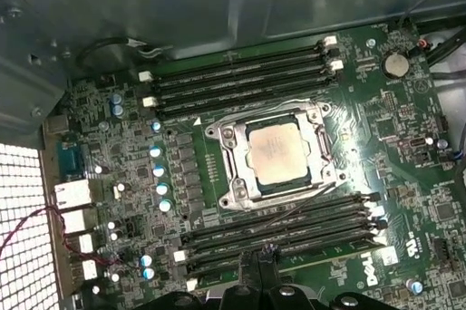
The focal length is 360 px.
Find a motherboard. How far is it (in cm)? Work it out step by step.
Location: (303, 148)
Endpoints: (58, 188), (452, 179)
Size in the image = √((452 - 58)² + (188 - 179)²) = 394 px
Actual size ≈ 30.0 cm
Depth = focal length · actual size / size in the image = 360 · 30.0 / 394 = 27.4 cm
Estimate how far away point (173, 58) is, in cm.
29.3
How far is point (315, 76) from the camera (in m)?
0.293
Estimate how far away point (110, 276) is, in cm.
26.3
